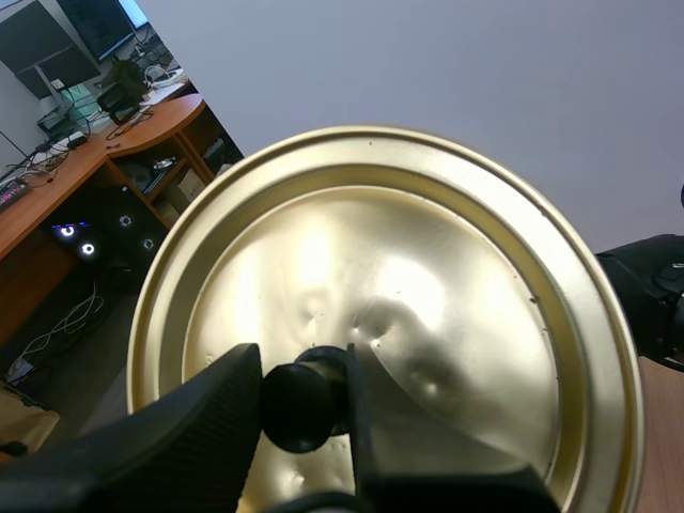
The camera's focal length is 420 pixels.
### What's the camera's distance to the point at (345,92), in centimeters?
46 cm

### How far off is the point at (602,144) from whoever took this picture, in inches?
17 in

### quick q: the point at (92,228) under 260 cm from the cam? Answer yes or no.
yes

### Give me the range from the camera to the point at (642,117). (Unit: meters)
0.39 m

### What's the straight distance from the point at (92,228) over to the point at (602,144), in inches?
86 in

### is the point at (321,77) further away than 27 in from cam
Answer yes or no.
no

